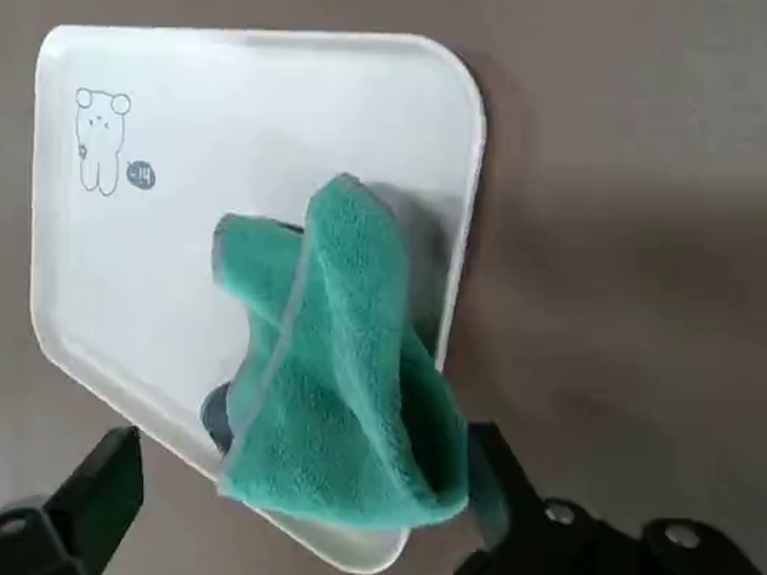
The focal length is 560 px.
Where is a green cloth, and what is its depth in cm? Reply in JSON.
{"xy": [349, 428], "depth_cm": 18.6}
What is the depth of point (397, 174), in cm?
21.4
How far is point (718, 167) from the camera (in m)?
0.154
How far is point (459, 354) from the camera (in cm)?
20.5
